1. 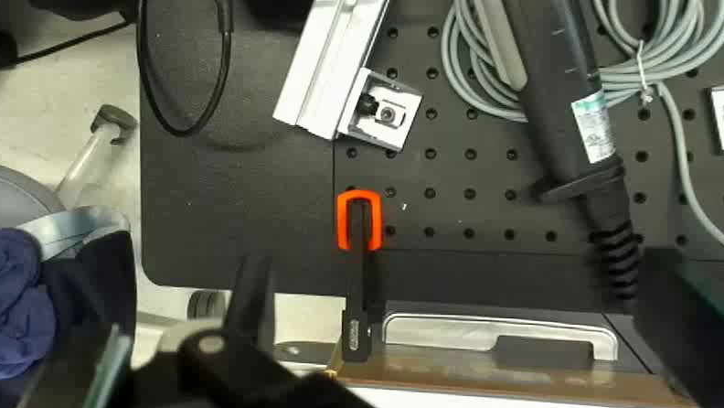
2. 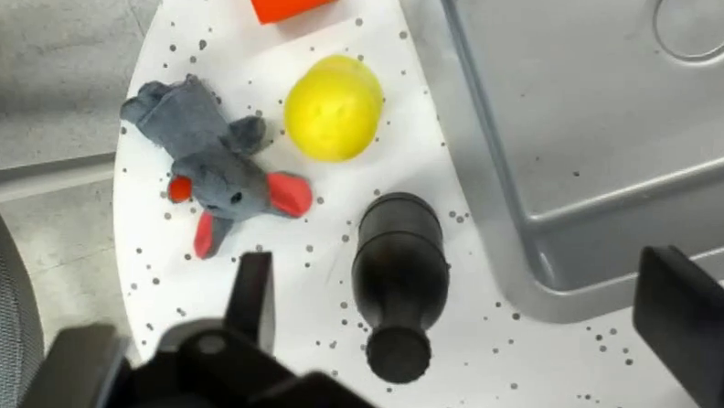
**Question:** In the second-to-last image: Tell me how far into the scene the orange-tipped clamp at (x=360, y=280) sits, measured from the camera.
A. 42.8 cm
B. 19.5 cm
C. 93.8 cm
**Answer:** A

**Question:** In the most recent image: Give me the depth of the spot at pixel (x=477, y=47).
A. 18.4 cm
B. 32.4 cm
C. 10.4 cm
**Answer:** B

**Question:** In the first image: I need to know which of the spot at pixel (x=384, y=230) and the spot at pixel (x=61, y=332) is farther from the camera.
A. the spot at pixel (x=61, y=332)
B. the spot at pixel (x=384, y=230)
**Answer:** A

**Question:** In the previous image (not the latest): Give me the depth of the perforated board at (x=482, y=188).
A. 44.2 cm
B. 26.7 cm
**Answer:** A

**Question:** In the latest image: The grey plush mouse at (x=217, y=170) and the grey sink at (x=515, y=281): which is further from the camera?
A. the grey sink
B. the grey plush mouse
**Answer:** A

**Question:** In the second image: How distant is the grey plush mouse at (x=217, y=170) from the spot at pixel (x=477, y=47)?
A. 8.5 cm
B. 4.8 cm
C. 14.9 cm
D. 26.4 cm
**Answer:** C

